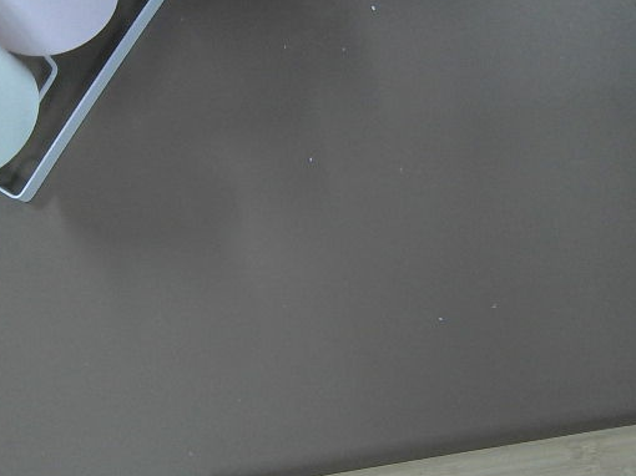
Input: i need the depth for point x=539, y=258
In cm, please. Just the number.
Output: 38
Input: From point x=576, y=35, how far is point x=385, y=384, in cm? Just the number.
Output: 26
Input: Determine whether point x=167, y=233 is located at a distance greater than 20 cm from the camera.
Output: yes
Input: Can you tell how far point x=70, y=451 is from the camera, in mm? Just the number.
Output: 361
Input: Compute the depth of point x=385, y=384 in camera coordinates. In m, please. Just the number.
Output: 0.37
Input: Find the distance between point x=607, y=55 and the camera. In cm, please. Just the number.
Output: 40
